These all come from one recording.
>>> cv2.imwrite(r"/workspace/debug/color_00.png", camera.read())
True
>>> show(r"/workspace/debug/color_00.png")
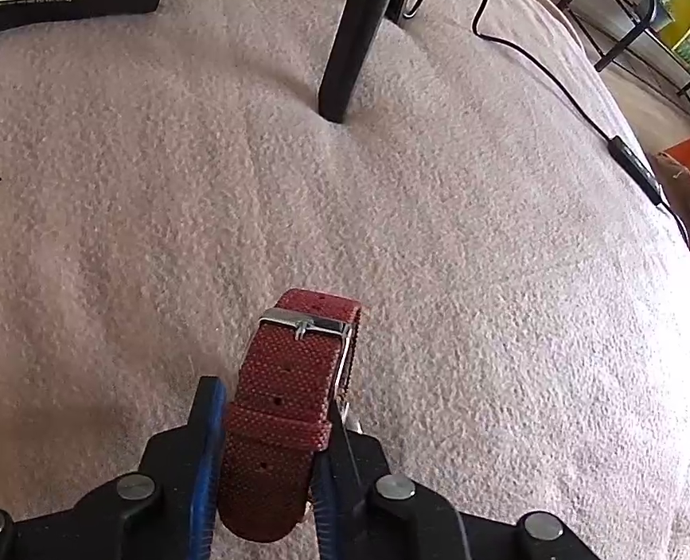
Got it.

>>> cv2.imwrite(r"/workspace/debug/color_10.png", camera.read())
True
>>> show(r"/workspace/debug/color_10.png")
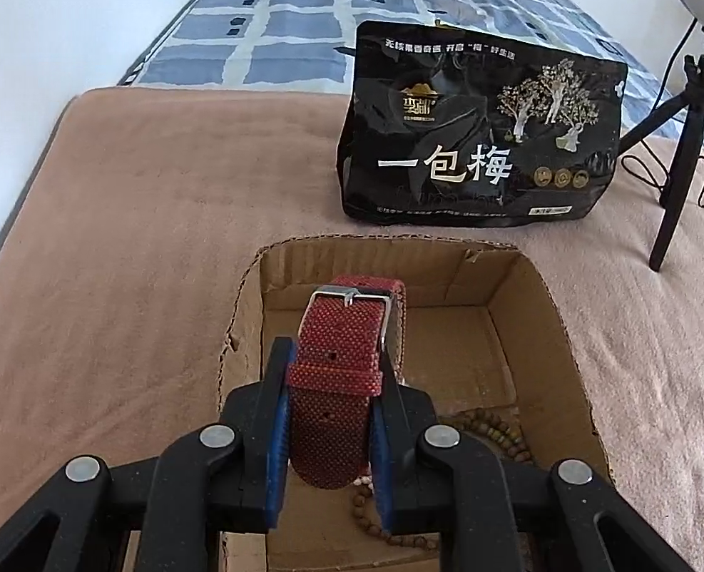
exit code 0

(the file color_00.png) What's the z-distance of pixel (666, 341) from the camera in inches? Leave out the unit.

10.9

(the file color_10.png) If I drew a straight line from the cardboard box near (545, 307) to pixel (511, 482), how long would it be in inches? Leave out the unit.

7.3

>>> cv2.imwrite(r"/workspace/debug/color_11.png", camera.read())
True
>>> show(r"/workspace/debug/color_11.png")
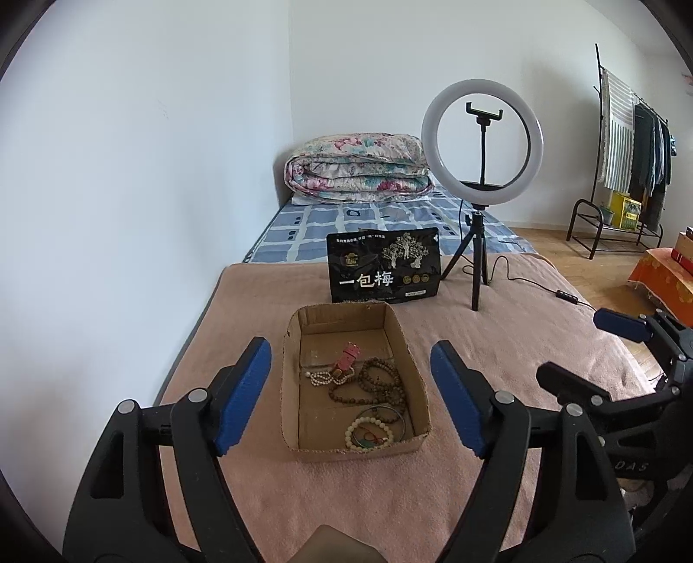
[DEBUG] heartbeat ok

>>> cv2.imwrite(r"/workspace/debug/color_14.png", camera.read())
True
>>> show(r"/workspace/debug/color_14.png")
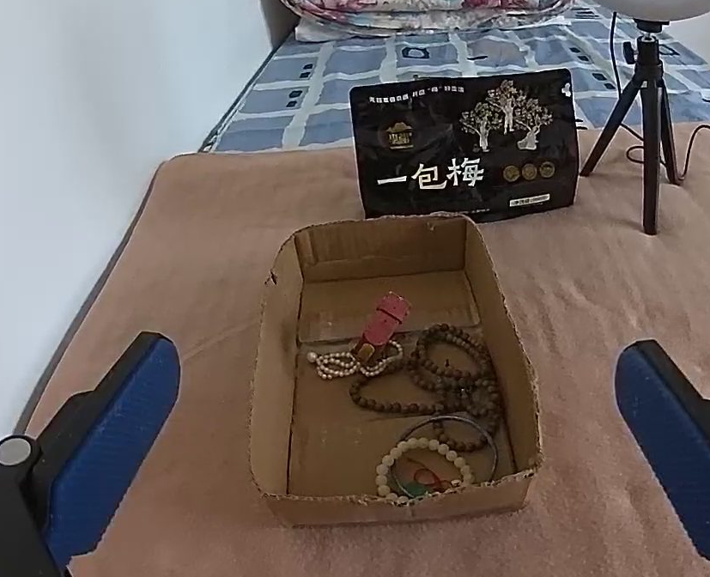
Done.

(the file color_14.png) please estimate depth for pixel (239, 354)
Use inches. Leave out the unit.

17.9

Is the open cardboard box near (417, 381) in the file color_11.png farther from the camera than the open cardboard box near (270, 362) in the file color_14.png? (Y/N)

N

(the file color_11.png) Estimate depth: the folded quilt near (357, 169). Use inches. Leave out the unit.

46.6

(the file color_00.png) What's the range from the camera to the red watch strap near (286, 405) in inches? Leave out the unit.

3.7

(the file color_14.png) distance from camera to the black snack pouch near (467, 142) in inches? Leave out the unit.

20.6

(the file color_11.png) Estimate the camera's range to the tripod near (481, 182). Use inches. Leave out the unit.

18.3

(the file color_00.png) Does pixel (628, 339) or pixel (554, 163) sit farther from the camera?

pixel (554, 163)

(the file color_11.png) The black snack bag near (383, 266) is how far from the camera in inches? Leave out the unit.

21.5

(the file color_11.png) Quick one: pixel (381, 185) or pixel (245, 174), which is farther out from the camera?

pixel (381, 185)

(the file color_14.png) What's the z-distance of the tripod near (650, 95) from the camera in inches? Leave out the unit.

18.2

